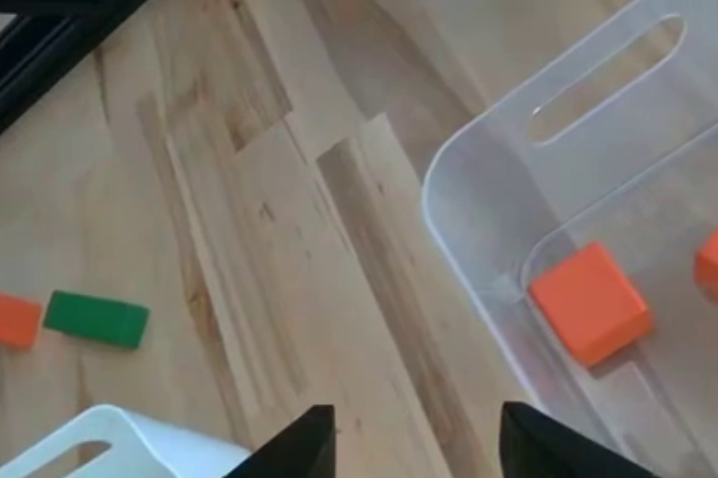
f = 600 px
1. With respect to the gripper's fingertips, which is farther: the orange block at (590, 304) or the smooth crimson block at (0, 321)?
smooth crimson block
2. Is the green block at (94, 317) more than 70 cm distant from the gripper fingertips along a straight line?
No
